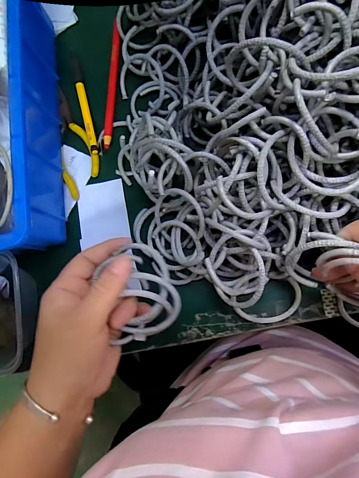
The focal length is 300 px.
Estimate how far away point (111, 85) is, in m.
0.336
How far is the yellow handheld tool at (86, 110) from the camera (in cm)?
34.0
